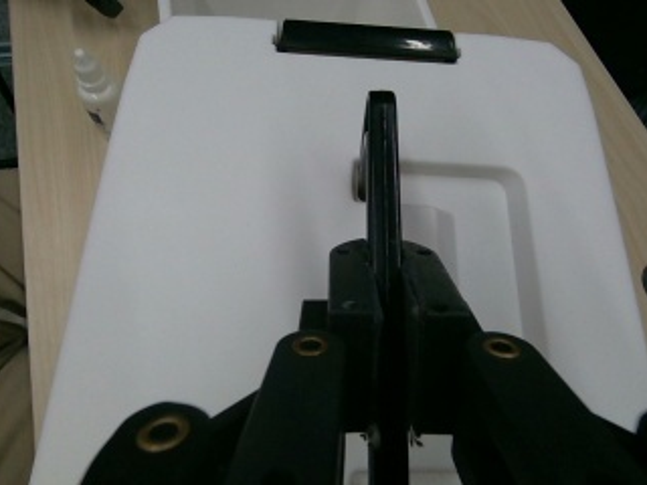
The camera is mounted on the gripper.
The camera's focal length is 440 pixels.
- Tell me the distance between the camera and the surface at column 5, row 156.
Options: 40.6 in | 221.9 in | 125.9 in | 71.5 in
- 40.6 in
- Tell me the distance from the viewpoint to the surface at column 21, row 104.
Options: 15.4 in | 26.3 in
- 15.4 in
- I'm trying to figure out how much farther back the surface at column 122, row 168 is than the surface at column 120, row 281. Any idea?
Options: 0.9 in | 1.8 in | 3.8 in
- 0.9 in
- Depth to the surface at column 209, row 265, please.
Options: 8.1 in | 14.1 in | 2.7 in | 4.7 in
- 4.7 in
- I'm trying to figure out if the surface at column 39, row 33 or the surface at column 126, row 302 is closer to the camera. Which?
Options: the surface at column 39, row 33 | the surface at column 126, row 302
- the surface at column 126, row 302
